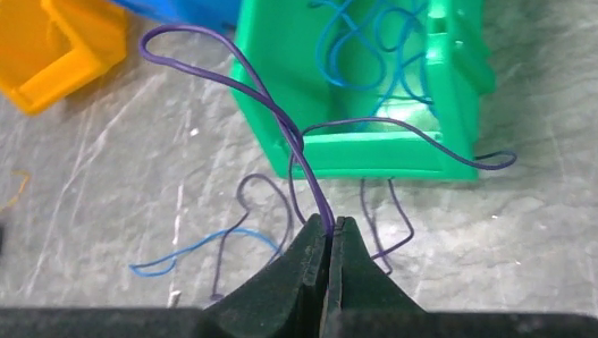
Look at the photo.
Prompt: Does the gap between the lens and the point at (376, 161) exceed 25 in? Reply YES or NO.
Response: NO.

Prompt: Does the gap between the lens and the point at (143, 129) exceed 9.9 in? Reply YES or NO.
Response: YES.

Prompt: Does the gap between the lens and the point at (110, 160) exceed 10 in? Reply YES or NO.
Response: YES.

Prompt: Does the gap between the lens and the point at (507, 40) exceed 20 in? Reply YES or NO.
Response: NO.

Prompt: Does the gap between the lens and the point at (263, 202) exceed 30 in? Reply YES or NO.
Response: NO.

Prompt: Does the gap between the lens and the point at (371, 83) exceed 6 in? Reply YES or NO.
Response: YES.

